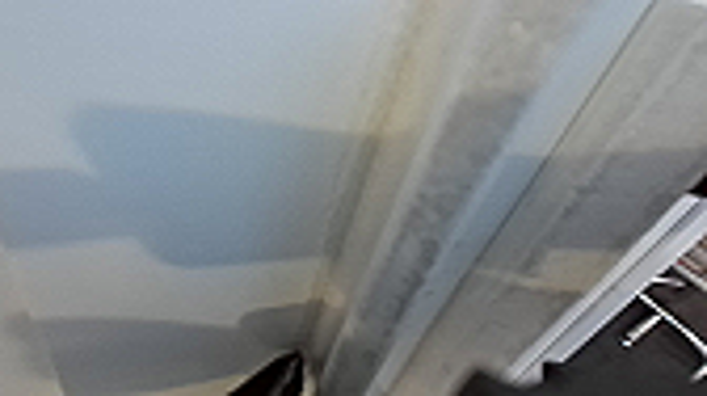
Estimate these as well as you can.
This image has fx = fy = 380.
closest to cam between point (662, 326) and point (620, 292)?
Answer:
point (620, 292)
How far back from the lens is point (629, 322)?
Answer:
roughly 1.58 m
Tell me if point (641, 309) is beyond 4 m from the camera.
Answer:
no
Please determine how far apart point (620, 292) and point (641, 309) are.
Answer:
roughly 1.66 m
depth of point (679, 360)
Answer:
roughly 1.49 m
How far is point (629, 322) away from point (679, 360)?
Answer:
roughly 0.20 m
